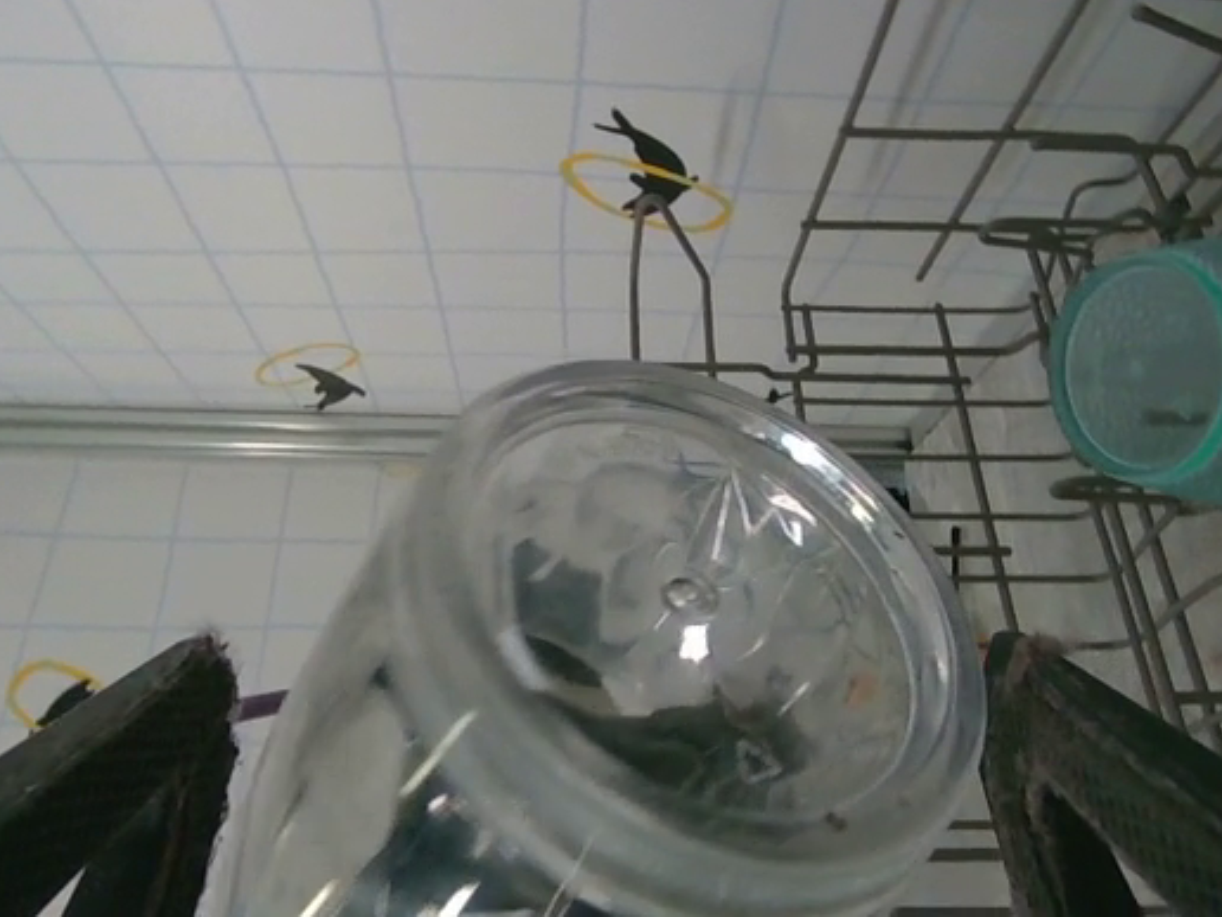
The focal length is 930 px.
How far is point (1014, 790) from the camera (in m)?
0.086
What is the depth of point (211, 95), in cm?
46.6
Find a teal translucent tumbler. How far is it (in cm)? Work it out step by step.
Position in the image: (1192, 349)
Opposite edges: (1190, 245), (1190, 498)
Span in pixels = 498 - 245 = 253 px
True span: about 5.6 cm
Distance from the camera = focal length * true span / span in pixels = 930 * 5.6 / 253 = 20.6 cm
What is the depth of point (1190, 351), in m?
0.198
